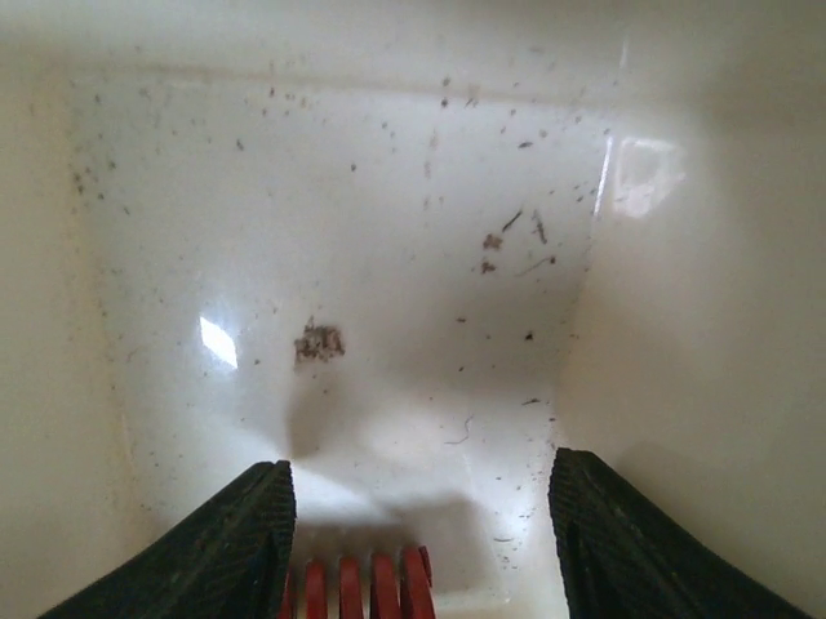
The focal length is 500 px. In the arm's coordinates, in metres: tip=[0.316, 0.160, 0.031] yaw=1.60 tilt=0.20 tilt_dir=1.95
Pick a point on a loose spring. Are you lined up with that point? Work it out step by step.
Loose spring: at (355, 587)
Where the gripper would land: (402, 436)
Gap right in the image ≈ -0.013 m
Gap up in the image ≈ -0.036 m
Image right, in the arm's axes = (cos(yaw), sin(yaw)) = (cos(1.60), sin(1.60)) = (-0.029, 1.000)
Image up, in the arm's axes = (-sin(yaw), cos(yaw)) = (-1.000, -0.029)
Move = gap right × image right + gap up × image up = -0.013 × (-0.029, 1.000) + (-0.036) × (-1.000, -0.029) = (0.036, -0.012) m
Target = tip + move = (0.316, 0.160) + (0.036, -0.012) = (0.352, 0.148) m
Distance to move = √(0.036² + (-0.012)²) = 0.038 m
Lined up (within 0.02 m)? 0.038 ≥ 0.02, so no
